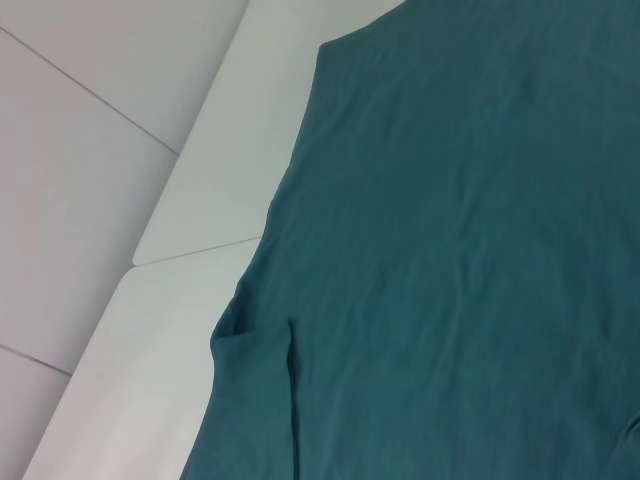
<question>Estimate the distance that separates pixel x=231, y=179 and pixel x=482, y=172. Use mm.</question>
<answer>Around 405 mm, point to point.</answer>
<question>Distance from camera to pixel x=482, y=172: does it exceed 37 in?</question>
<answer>No</answer>
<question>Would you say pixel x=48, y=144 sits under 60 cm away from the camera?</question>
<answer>No</answer>
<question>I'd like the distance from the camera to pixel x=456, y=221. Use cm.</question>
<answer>It's about 45.2 cm away.</answer>
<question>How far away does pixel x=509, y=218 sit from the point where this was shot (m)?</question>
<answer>I'd estimate 0.417 m.</answer>
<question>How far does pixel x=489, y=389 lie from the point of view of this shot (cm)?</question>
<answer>36.2 cm from the camera.</answer>
